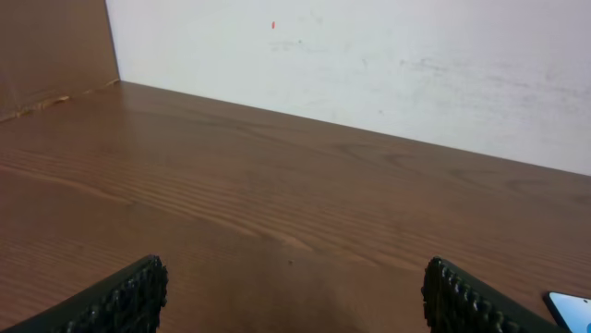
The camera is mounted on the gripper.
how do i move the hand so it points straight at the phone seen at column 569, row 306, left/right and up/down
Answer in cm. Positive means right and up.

+26.5, -17.8

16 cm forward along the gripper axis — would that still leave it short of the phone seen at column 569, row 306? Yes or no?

No

